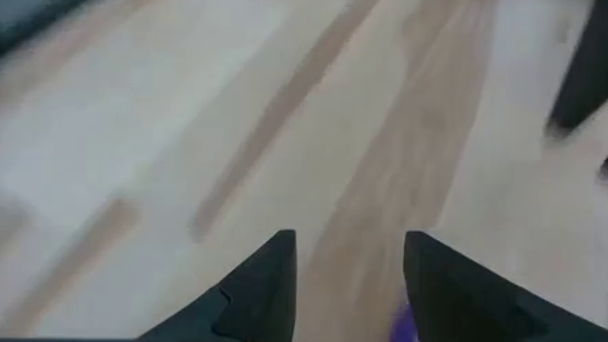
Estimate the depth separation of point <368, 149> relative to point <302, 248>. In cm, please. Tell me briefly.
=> 3.8cm farther.
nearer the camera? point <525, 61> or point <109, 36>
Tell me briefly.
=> Point <109, 36>, by the look of it.
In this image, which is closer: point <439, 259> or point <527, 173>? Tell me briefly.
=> It looks like point <439, 259> is nearer.
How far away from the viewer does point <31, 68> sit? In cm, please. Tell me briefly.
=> I'd estimate 23.3cm.
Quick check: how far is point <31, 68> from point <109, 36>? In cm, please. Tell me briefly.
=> Around 4.5cm.
